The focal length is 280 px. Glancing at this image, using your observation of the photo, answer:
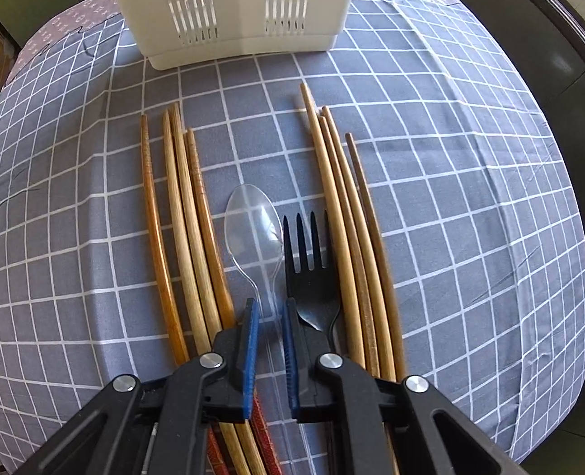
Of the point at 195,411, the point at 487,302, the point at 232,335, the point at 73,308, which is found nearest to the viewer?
the point at 195,411

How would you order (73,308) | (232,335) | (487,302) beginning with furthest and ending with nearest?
1. (487,302)
2. (73,308)
3. (232,335)

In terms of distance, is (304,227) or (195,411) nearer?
(195,411)

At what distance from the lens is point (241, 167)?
14.3 cm

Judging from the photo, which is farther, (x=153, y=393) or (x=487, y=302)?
(x=487, y=302)

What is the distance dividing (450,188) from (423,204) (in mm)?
26

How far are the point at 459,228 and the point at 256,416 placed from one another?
15.4cm

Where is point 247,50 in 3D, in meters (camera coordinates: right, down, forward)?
(-0.027, -0.126, 0.155)

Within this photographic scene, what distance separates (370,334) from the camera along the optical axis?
0.417ft

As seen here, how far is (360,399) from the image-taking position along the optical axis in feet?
0.209

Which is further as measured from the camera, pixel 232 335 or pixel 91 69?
pixel 91 69

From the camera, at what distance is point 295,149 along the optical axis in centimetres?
14.7

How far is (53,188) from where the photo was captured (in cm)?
13.1

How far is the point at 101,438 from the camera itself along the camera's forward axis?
0.135 feet

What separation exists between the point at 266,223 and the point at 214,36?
0.405ft

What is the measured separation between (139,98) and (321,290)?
166 mm

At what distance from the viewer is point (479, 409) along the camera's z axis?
12.6cm

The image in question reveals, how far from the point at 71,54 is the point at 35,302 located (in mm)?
228

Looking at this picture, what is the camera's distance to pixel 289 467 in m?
0.112

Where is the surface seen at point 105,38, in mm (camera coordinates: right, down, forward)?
(-165, -185, 161)

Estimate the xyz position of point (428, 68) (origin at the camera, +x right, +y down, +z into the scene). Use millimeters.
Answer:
(112, -134, 173)

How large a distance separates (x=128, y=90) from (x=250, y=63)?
8.8cm

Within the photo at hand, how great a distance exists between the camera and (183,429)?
0.163 ft
